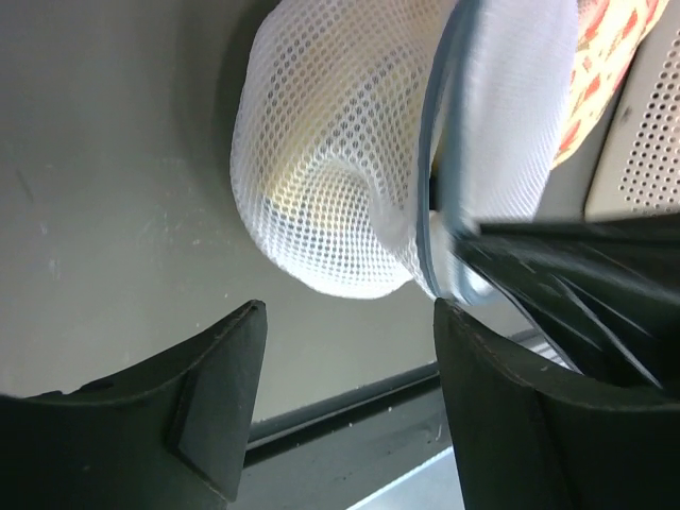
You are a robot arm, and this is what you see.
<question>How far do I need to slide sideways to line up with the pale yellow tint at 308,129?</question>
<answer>Left: 1.6 centimetres.</answer>
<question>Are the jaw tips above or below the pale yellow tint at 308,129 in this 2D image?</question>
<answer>Below.</answer>
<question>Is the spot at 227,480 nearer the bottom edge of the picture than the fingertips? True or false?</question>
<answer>True.</answer>
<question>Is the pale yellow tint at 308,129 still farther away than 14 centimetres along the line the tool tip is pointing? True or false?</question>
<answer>False.</answer>
